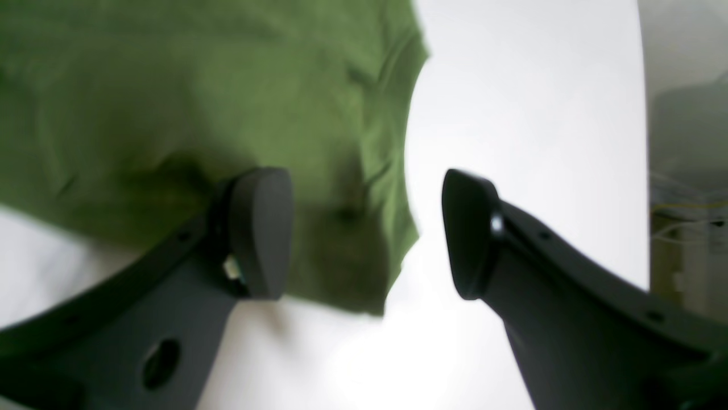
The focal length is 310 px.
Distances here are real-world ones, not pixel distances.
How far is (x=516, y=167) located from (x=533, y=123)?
0.142 feet

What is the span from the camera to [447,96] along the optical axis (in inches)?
9.51

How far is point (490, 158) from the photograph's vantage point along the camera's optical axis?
9.64 inches

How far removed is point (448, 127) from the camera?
0.238 meters

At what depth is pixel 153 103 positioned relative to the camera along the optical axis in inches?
5.26

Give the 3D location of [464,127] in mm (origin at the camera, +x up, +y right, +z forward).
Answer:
(60, 77, 242)

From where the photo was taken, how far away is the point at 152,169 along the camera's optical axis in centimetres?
13.5

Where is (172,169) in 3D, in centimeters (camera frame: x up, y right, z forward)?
(1.6, -8.5, 13.7)

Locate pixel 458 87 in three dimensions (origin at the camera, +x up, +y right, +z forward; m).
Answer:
(0.093, 0.074, 0.245)

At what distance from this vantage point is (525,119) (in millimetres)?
259

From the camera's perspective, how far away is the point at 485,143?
245mm

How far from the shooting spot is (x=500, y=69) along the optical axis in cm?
25.7

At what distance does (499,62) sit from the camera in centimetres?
25.8
